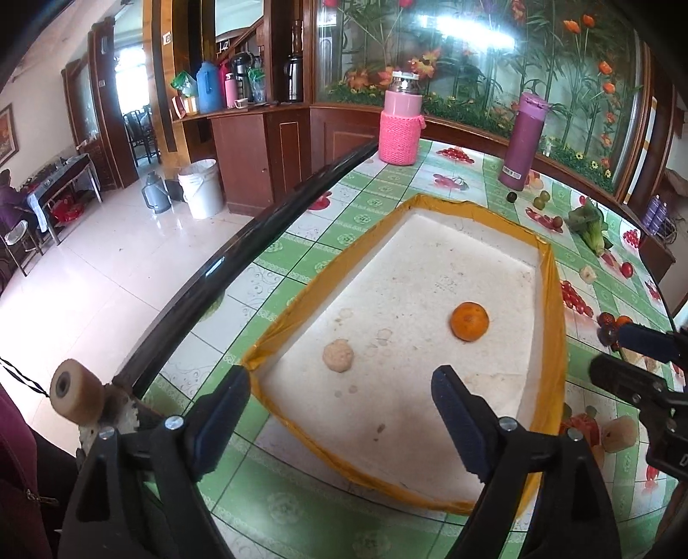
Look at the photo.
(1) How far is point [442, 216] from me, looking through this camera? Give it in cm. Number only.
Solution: 30.8
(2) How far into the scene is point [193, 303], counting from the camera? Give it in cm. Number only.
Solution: 21.3
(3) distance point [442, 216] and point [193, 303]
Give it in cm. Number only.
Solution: 29.9
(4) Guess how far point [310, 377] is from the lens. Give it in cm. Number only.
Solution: 17.9
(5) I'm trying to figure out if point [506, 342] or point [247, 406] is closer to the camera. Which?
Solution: point [247, 406]
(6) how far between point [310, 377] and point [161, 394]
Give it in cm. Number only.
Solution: 12.1
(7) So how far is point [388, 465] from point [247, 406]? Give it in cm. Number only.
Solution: 10.2
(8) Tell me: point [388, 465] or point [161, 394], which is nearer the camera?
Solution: point [388, 465]
